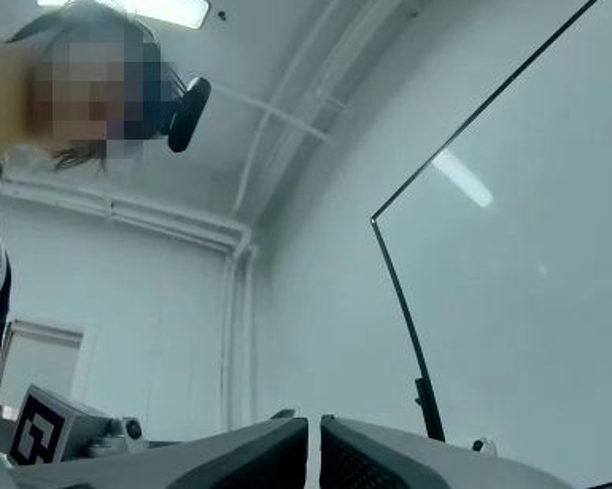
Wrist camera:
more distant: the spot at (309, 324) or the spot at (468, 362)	the spot at (309, 324)
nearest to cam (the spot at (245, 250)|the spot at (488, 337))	the spot at (488, 337)
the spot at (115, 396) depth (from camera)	1.16 m
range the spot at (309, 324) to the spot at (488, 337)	1.30 m
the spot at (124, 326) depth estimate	1.51 m
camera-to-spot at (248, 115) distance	2.23 m
